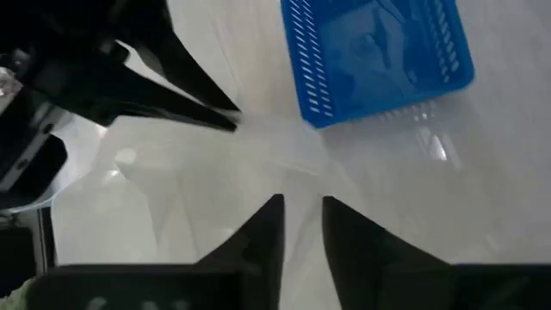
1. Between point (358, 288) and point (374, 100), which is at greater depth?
Point (374, 100).
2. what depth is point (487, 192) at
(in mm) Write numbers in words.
Two hundred eighteen millimetres.
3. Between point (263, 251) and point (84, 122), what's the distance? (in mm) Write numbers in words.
Five hundred seven millimetres.
